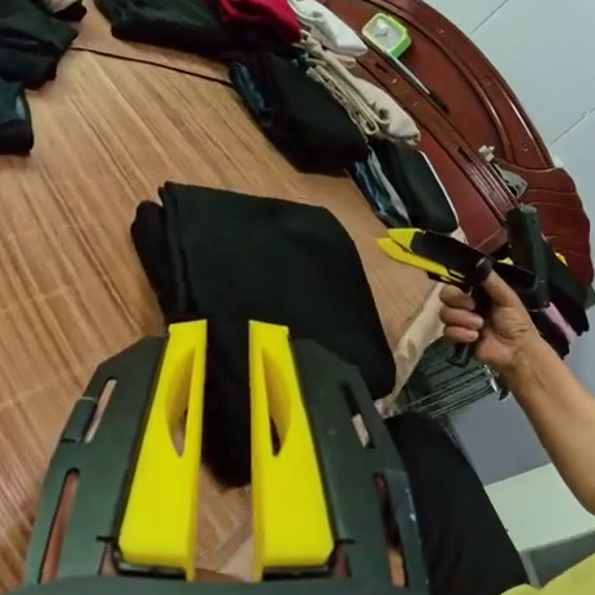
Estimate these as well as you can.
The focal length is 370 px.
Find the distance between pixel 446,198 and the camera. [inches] 42.9
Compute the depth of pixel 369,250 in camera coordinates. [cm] 76.9
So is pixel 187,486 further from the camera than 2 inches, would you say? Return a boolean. true
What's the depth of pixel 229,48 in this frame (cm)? 86.7
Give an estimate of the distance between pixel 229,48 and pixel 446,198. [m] 0.752
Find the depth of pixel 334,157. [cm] 83.4
